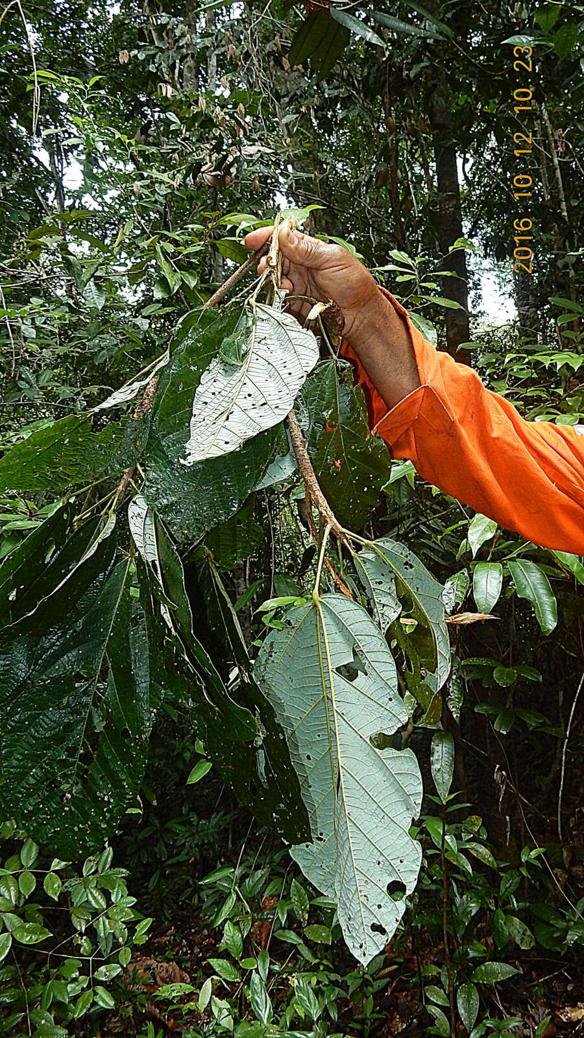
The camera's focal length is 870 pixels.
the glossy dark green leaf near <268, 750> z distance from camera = 0.733 metres
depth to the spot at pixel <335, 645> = 0.760 metres
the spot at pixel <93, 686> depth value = 0.754 metres
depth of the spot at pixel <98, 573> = 0.761 metres
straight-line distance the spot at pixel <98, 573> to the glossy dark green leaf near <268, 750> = 0.211 metres
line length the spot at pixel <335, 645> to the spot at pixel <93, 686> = 0.212 metres
